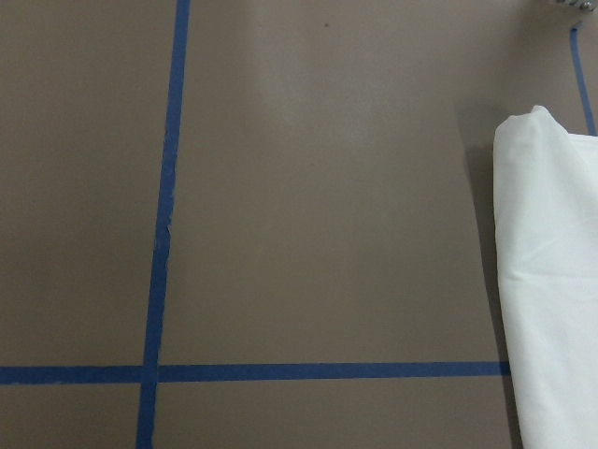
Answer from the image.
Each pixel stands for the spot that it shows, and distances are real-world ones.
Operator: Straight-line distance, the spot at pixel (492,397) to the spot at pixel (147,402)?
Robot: 24.0cm
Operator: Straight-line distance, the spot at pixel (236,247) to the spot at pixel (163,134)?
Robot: 9.5cm
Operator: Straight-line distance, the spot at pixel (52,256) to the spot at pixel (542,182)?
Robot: 36.6cm
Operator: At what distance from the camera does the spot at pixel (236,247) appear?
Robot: 29.7cm
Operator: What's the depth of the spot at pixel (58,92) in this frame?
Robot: 29.3cm
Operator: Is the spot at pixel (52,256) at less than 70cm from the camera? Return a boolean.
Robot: true
